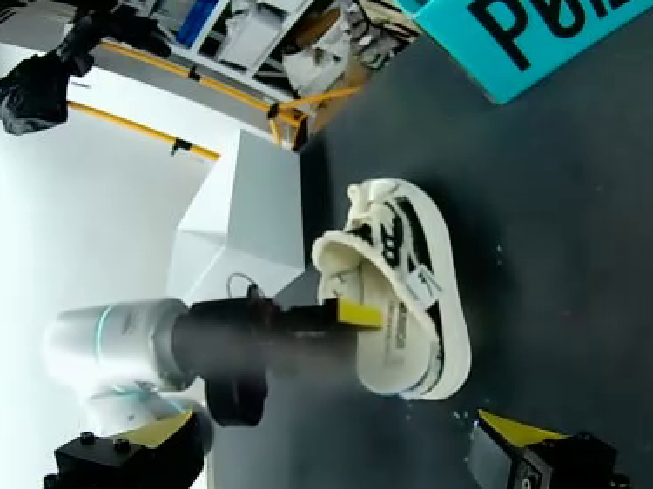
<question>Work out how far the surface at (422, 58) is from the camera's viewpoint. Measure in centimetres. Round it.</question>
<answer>52</answer>
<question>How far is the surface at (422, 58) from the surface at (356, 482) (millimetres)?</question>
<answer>610</answer>
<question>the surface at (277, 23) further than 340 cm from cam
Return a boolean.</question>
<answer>false</answer>
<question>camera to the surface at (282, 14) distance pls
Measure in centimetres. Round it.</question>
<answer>203</answer>
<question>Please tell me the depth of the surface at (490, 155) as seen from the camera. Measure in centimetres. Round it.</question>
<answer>37</answer>
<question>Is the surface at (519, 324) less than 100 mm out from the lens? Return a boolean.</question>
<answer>false</answer>
